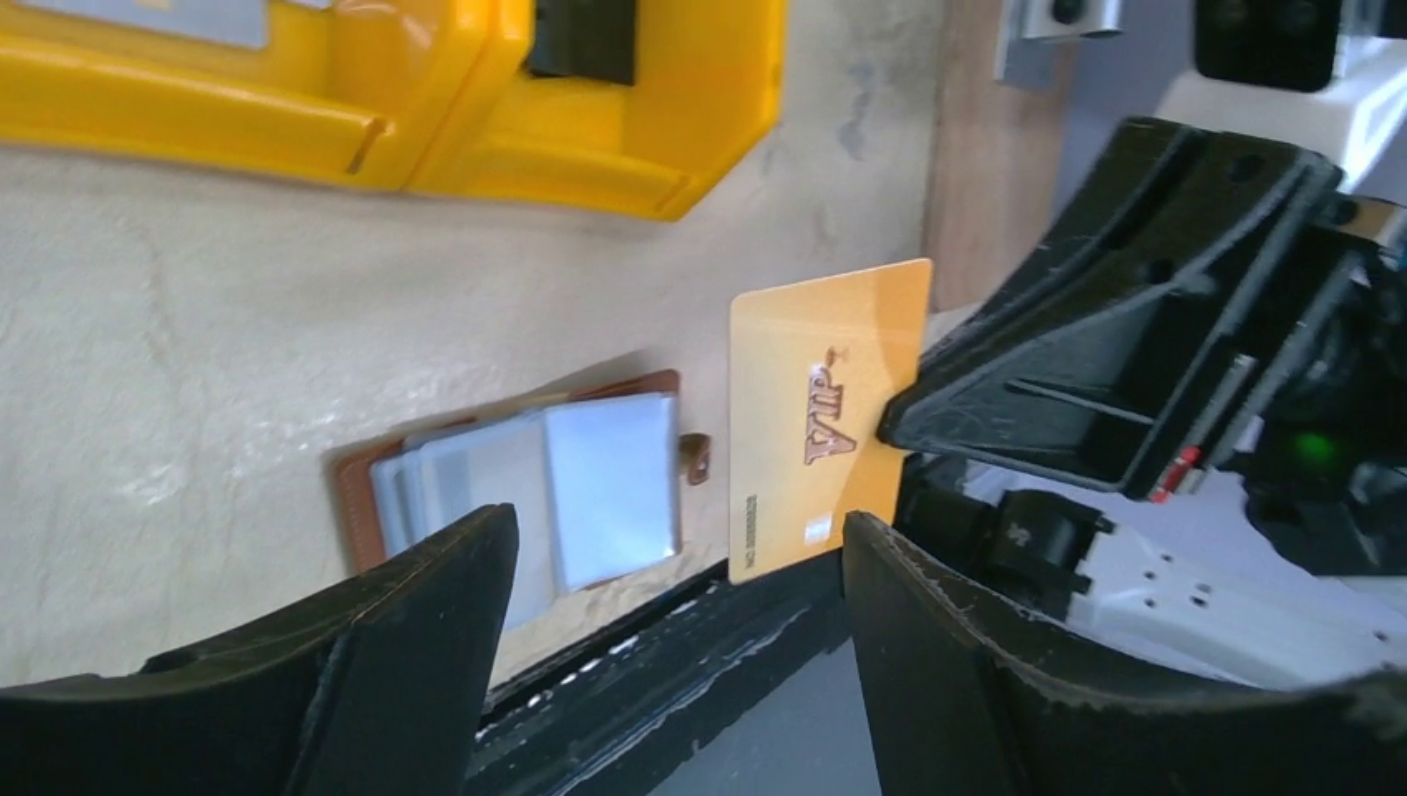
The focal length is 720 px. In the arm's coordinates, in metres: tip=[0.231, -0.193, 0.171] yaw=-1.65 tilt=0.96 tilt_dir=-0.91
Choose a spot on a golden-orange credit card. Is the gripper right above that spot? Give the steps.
Golden-orange credit card: pixel (823, 332)
Going straight down, the gripper lands at: (361, 389)
Offset right in the image: about 0.043 m
Offset up in the image: about 0.036 m
Image right, in the arm's axes = (cos(yaw), sin(yaw)) = (cos(-1.65), sin(-1.65)) = (-0.079, -0.997)
Image up, in the arm's axes = (-sin(yaw), cos(yaw)) = (0.997, -0.079)
Move = offset right * image right + offset up * image up = 0.043 * (-0.079, -0.997) + 0.036 * (0.997, -0.079) = (0.032, -0.046) m
Target = tip + move = (0.231, -0.193) + (0.032, -0.046) = (0.263, -0.239) m
Length of the move = sqrt(0.032^2 + (-0.046)^2) = 0.056 m
Lined up (within 0.02 m)? 0.056 >= 0.02, so no
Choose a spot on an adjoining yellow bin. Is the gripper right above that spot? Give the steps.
Adjoining yellow bin: pixel (389, 98)
Going straight down, the gripper lands at: (361, 389)
Offset right in the image: about -0.002 m
Offset up in the image: about 0.092 m
Image right, in the arm's axes = (cos(yaw), sin(yaw)) = (cos(-1.65), sin(-1.65)) = (-0.079, -0.997)
Image up, in the arm's axes = (-sin(yaw), cos(yaw)) = (0.997, -0.079)
Move = offset right * image right + offset up * image up = -0.002 * (-0.079, -0.997) + 0.092 * (0.997, -0.079) = (0.092, -0.005) m
Target = tip + move = (0.231, -0.193) + (0.092, -0.005) = (0.323, -0.198) m
Length of the move = sqrt(0.092^2 + (-0.005)^2) = 0.092 m
Lined up (within 0.02 m)? 0.092 >= 0.02, so no
